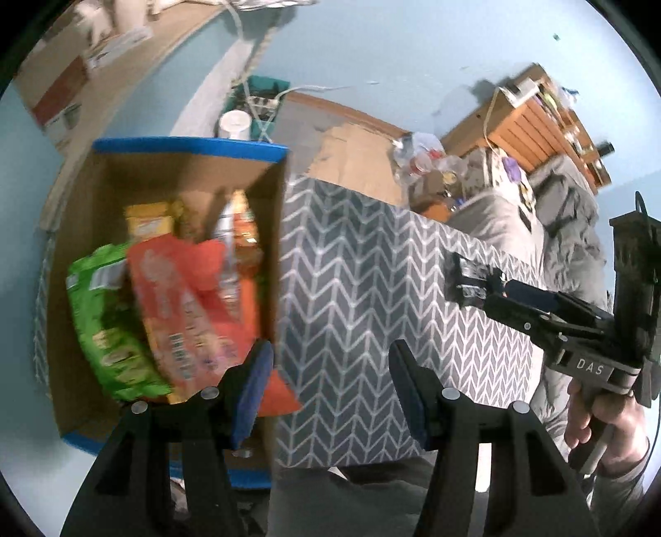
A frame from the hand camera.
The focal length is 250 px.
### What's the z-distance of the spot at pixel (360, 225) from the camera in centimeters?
34.5

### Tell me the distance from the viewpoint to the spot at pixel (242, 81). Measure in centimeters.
84.3

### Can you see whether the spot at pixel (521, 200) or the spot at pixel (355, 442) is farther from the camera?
spot at pixel (521, 200)

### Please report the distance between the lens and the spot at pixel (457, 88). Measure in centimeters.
87.5

